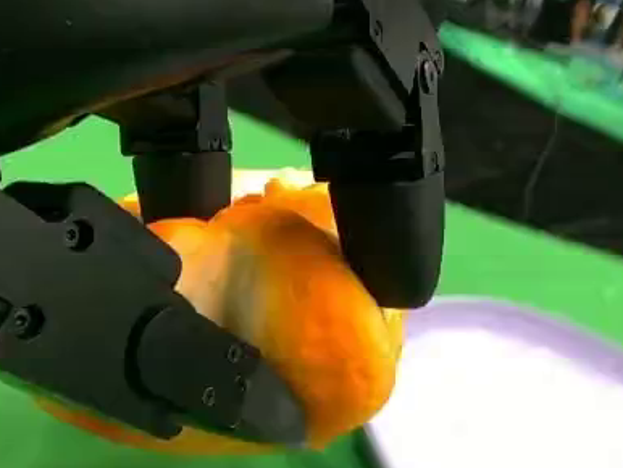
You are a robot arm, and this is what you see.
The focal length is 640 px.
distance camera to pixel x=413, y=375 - 11.4 in
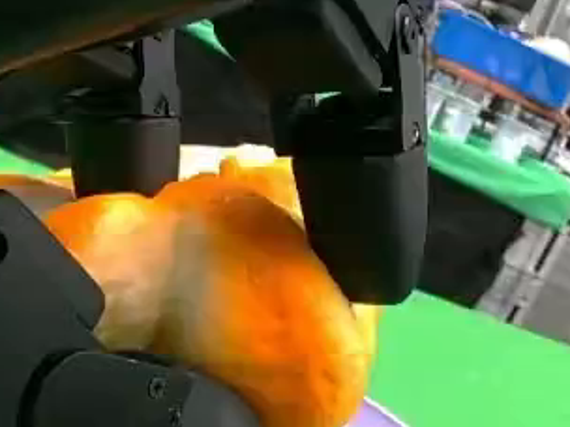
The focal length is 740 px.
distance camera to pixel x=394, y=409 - 16.1 in
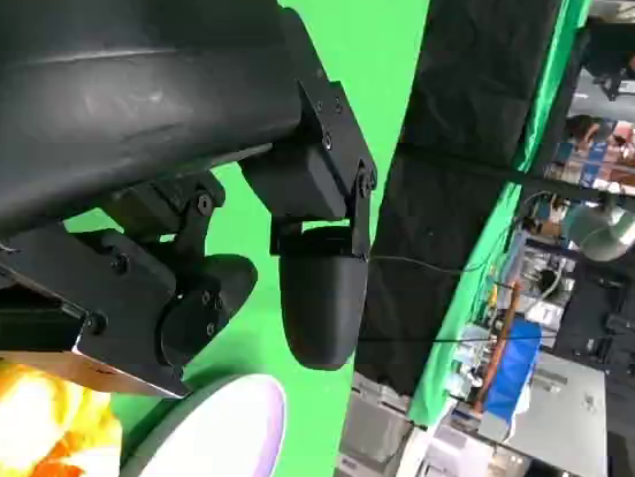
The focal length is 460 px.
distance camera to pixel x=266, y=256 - 12.7 in
